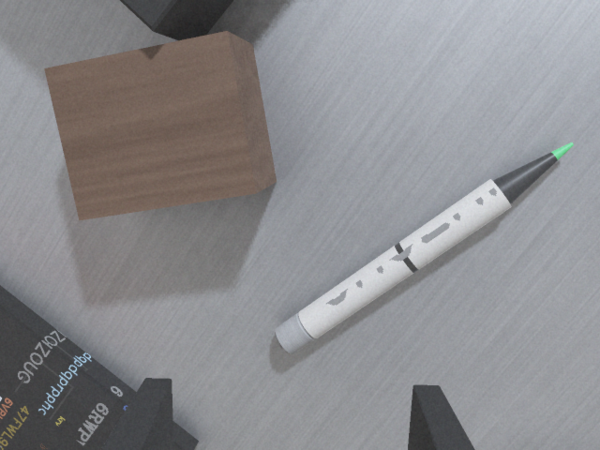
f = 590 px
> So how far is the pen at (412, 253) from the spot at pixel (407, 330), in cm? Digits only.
3.0
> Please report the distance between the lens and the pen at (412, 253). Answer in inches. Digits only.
6.9
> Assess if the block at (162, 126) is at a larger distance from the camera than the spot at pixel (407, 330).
no
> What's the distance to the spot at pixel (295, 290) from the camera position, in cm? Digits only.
19.3
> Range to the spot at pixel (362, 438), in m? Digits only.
0.199
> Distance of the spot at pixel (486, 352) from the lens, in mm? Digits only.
187
